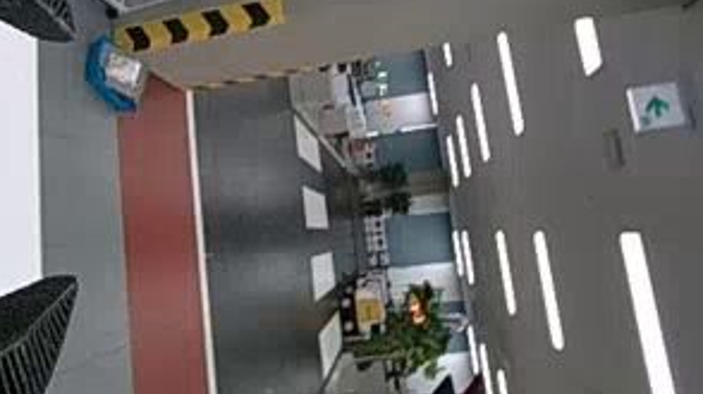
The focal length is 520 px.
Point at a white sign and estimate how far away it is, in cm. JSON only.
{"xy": [653, 101], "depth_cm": 265.1}
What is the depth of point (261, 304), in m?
4.200
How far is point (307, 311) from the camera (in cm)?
597.7
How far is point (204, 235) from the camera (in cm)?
318.3
